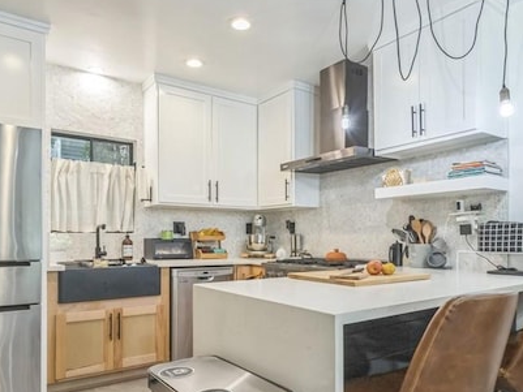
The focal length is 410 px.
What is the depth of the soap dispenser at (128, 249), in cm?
377.0
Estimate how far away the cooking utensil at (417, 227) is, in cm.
311.4
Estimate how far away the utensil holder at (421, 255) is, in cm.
290.8
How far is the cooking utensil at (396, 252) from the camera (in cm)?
314.3
